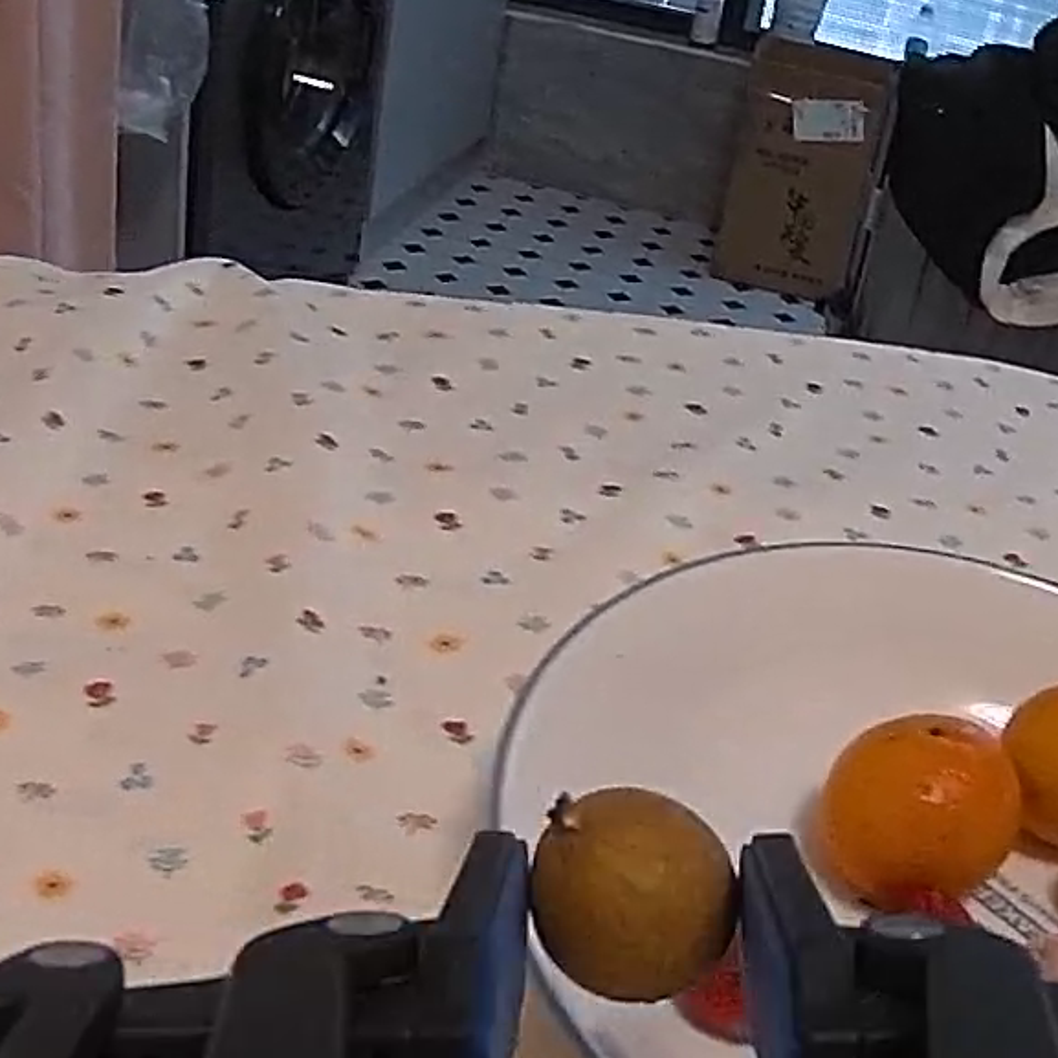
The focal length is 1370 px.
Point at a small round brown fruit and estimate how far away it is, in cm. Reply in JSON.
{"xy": [629, 870], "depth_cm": 14.0}
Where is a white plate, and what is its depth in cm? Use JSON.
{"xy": [721, 679], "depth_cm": 30.3}
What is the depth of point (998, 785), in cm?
27.4
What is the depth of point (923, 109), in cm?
115.4
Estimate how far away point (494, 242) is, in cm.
245.0
